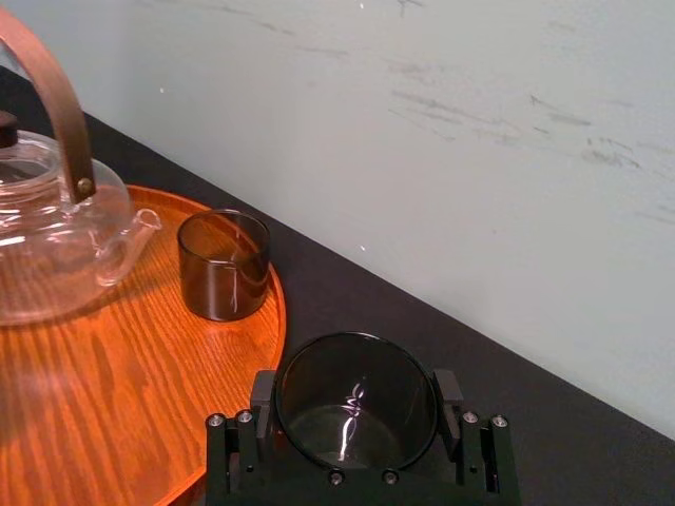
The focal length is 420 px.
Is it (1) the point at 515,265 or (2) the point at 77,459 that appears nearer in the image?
(2) the point at 77,459

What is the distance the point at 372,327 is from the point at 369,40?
22.6 centimetres

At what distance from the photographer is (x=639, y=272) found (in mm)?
278

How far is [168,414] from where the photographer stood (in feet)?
0.81

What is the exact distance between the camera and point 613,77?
0.24 meters

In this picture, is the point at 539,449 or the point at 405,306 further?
the point at 405,306

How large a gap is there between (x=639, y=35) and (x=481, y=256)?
0.17m

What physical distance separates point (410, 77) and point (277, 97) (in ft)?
0.45

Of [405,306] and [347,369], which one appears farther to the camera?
[405,306]

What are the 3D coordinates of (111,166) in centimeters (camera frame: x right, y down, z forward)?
(-26.9, -11.0, 48.5)

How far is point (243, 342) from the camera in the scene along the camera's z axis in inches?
11.89

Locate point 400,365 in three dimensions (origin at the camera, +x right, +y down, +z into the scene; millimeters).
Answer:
(27, 48, 187)

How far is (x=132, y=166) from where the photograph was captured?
49.3 centimetres

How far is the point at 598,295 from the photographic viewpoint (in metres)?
0.30

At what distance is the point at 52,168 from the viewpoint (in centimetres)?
26.9

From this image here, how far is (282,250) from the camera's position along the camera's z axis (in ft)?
1.35

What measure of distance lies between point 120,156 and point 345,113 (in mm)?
313
